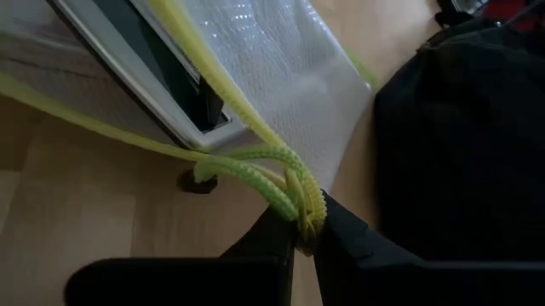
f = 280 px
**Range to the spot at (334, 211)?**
The depth of the spot at (334, 211) is 8.4 cm.

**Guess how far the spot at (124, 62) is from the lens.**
The depth of the spot at (124, 62) is 10.3 cm.

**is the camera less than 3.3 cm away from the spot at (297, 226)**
no

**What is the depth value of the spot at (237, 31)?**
The depth of the spot at (237, 31) is 16.8 cm.

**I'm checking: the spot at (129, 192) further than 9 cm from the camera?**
yes

